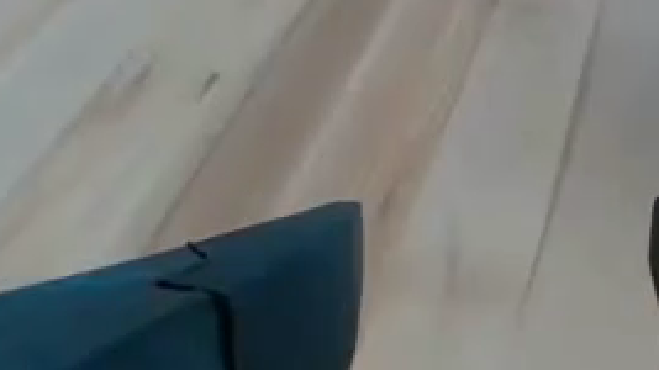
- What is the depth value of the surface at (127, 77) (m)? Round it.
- Approximately 0.32 metres.
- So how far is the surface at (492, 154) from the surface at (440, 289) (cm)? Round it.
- Approximately 6 centimetres.
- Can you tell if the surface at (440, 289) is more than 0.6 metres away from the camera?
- No.
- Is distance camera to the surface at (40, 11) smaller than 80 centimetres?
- Yes.
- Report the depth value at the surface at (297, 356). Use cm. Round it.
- Approximately 8 centimetres.
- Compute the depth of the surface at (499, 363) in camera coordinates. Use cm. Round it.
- Approximately 24 centimetres.
